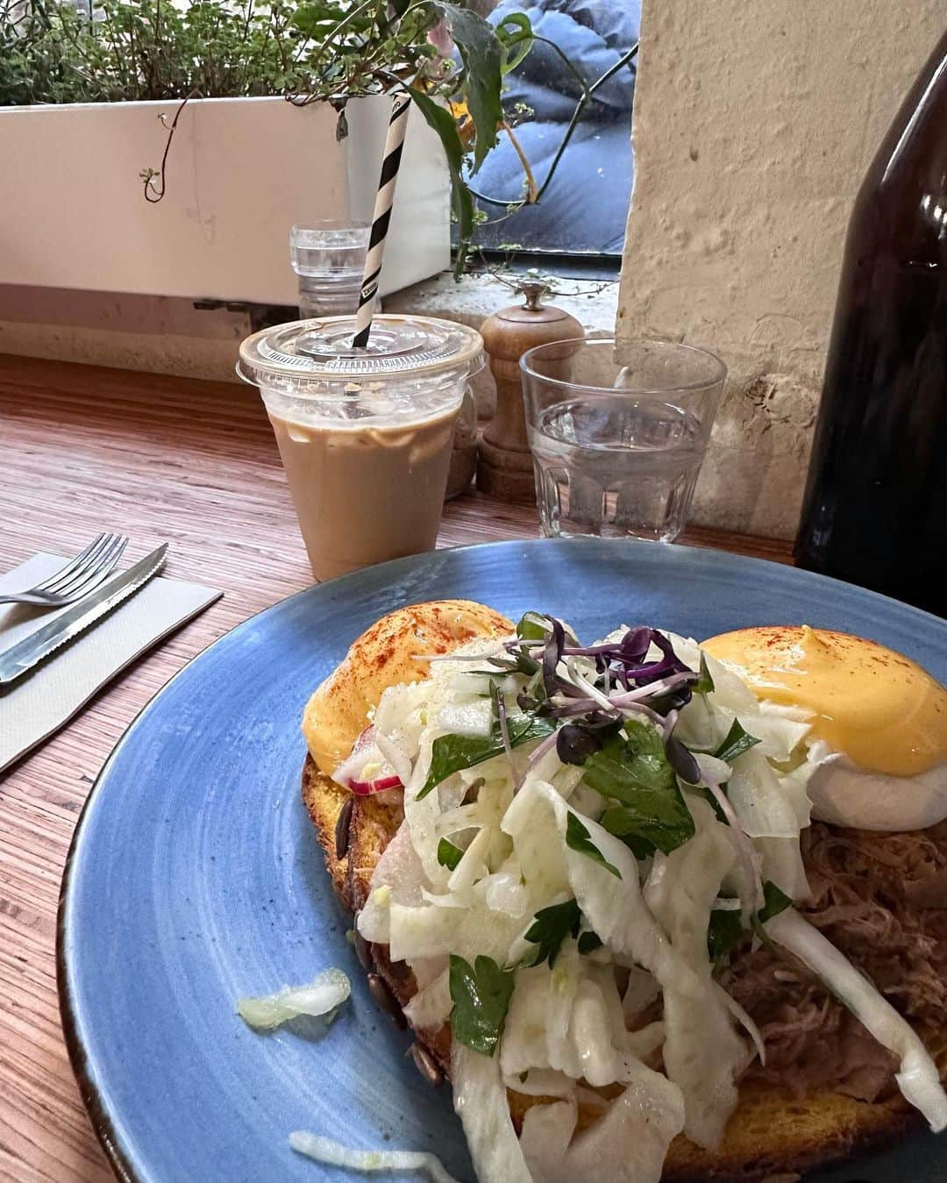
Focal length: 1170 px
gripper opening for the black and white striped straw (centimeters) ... 0.7
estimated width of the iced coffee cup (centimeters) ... 9.8
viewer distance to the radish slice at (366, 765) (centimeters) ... 33.9
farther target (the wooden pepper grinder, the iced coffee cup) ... wooden pepper grinder
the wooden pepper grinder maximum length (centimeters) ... 10.3
